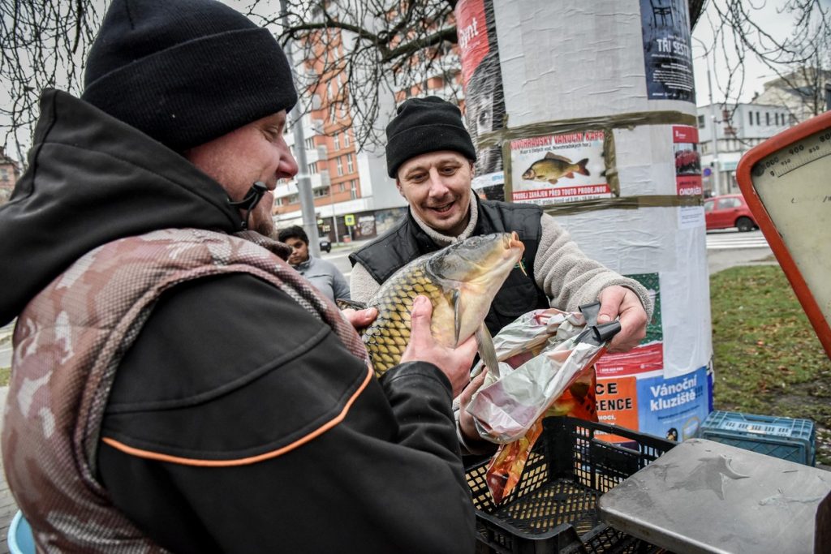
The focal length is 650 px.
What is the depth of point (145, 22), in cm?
102.7
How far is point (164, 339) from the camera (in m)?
0.863
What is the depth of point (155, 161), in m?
0.948
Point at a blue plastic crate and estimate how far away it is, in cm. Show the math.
Position in the image: (763, 435)
Edge pixels: (702, 423), (815, 444)
Span in the image = sqrt((815 - 702)^2 + (444 - 423)^2) = 115 px
Physical span: about 42.8 cm
Depth = focal length * physical span / span in the image = 650 * 42.8 / 115 = 241.9 cm
